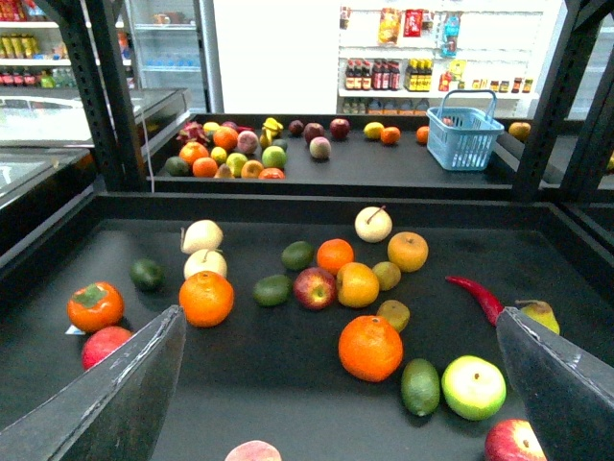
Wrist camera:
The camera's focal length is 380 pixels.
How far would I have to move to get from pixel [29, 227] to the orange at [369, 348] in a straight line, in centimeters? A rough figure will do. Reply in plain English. The orange at [369, 348] lies at a distance from pixel [29, 227] of about 82 cm.
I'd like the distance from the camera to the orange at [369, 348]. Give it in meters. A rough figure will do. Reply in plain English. The distance from the camera to the orange at [369, 348] is 0.56 m.
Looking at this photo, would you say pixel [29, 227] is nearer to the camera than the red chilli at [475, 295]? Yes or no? No.
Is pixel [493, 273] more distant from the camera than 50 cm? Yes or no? Yes.
